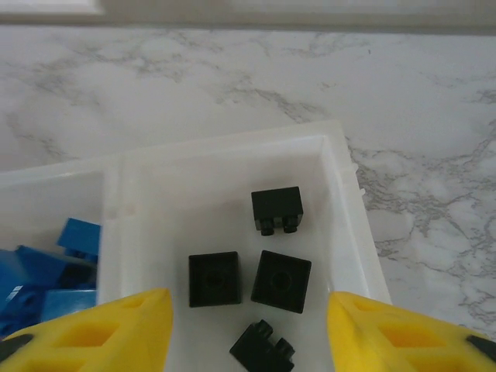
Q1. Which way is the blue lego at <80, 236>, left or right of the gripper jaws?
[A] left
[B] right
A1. [A]

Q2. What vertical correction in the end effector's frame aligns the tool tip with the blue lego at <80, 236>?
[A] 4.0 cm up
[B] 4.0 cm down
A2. [B]

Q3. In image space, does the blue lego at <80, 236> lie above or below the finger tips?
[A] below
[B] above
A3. [B]

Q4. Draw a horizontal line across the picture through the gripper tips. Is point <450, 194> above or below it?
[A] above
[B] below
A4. [A]

